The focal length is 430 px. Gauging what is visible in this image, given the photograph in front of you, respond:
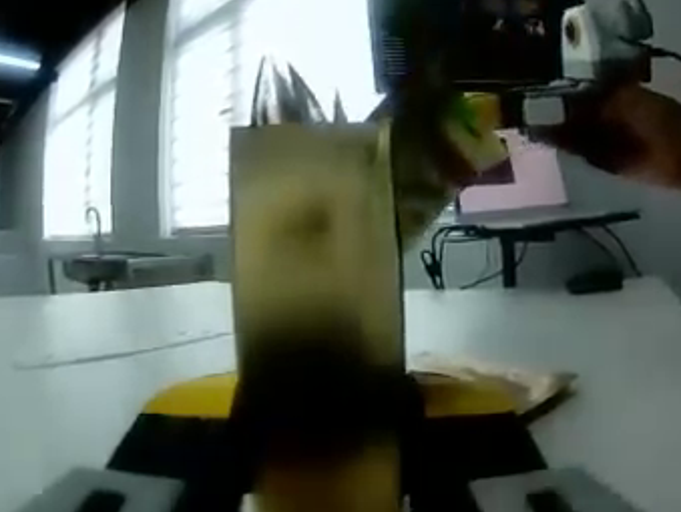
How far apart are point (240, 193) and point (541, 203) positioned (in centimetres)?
111.9

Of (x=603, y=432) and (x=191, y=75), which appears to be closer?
(x=603, y=432)

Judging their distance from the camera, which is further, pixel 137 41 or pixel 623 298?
pixel 137 41

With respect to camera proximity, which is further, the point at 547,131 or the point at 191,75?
the point at 191,75

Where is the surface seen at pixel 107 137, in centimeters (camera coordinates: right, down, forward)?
(-191.3, -90.1, 302.1)

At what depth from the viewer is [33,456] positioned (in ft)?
0.632

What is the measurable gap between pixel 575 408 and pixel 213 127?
93.40 inches

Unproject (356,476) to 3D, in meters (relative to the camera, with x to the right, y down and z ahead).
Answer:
(0.004, 0.049, 0.085)

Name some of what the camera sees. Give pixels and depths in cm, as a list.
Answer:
- laptop (517, 177): 105.2 cm
- tall tan mask box (316, 274): 8.8 cm
- monitor (473, 23): 97.0 cm

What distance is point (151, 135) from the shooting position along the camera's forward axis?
102.25 inches

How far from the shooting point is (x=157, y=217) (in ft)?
8.400

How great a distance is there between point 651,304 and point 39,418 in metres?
0.668

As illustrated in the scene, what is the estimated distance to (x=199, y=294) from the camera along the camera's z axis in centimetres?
100.7

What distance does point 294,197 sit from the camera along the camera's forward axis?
8.9cm

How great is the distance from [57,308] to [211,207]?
163.5 centimetres

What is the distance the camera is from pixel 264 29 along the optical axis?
2.007 meters

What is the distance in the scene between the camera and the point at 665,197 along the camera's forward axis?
0.999 m

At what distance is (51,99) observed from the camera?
12.380 feet
